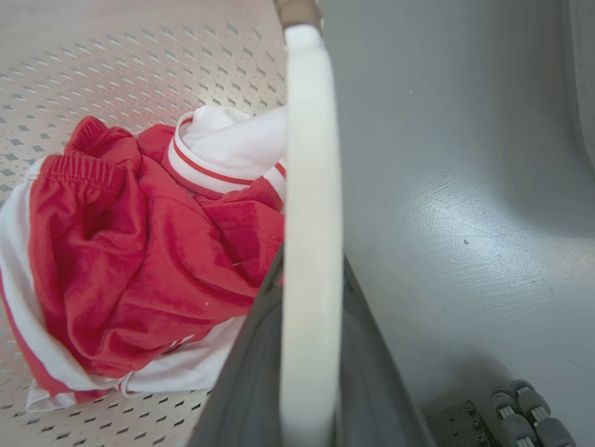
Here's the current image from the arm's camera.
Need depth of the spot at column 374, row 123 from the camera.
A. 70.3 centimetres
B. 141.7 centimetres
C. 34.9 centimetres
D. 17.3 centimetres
C.
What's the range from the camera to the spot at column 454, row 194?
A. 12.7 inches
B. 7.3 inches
A.
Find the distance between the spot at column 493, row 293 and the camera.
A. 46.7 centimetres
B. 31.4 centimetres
B.
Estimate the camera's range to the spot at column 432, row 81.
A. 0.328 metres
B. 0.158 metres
A.
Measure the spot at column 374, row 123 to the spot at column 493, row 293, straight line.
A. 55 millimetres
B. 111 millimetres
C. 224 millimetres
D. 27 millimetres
C.
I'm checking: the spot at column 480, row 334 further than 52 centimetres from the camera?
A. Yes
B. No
B.
